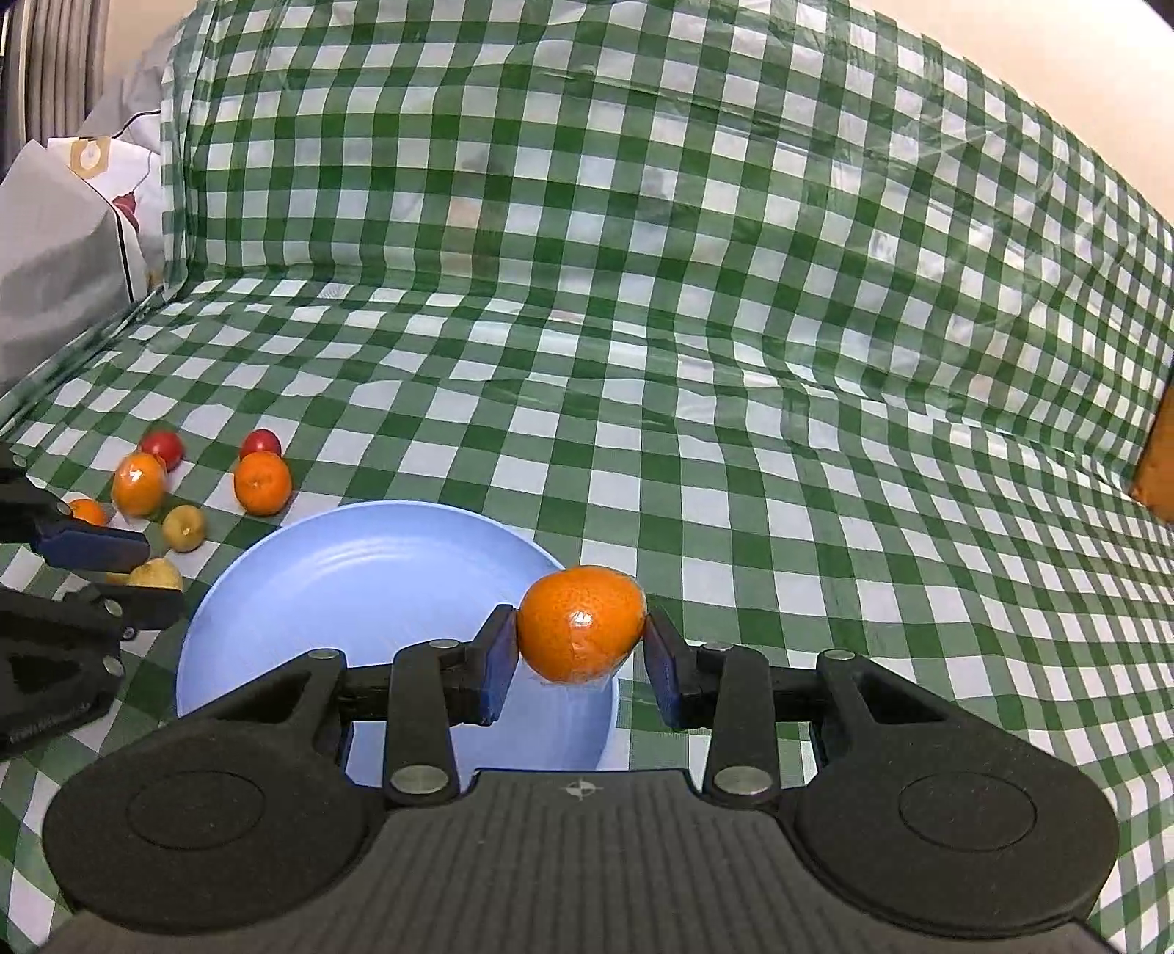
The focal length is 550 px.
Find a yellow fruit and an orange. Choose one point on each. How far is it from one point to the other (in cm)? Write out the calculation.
Yellow fruit: at (185, 528), depth ≈ 25.4 cm
Orange: at (580, 617), depth ≈ 13.3 cm
Offset across the image ≈ 22.8 cm
Depth offset = 25.4 − 13.3 = 12.1 cm
Total distance = √(offset across the image² + depth offset²) = √(22.8² + 12.1²) = 25.8 cm
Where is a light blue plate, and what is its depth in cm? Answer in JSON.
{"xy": [368, 581], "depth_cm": 26.9}
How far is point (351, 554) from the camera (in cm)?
27.5
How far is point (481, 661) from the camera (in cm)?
10.0
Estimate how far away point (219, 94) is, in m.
0.39
